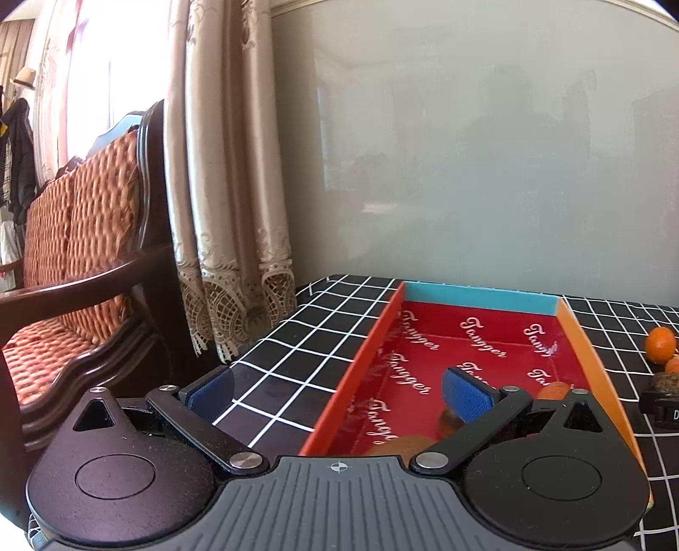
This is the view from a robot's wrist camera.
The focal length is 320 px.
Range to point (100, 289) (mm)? 414 millimetres
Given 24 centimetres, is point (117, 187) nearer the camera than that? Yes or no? no
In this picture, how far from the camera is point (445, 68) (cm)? 38.9 centimetres
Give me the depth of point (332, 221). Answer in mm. 563 millimetres
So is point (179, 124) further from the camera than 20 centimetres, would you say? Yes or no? yes
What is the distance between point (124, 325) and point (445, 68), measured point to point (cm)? 75.8 centimetres
